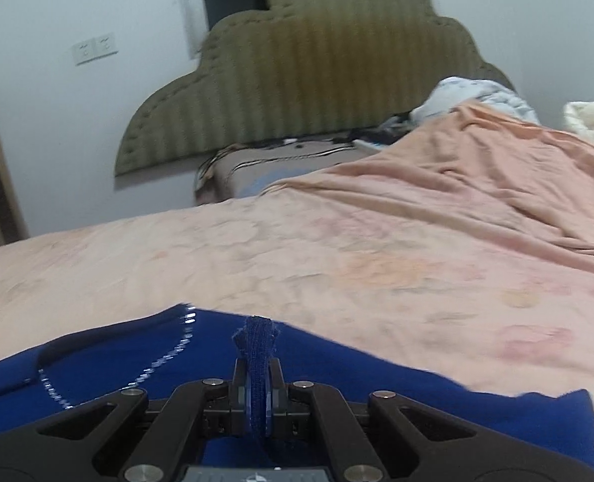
farther target (the spot at (x=402, y=245), the spot at (x=318, y=85)) - The spot at (x=318, y=85).
the spot at (x=48, y=71) distance to camera - 111 centimeters.
the spot at (x=41, y=392) camera range - 25 centimeters.
which nearer the spot at (x=88, y=131) or the spot at (x=459, y=468) - The spot at (x=459, y=468).
the spot at (x=541, y=349) camera distance - 25 centimeters.
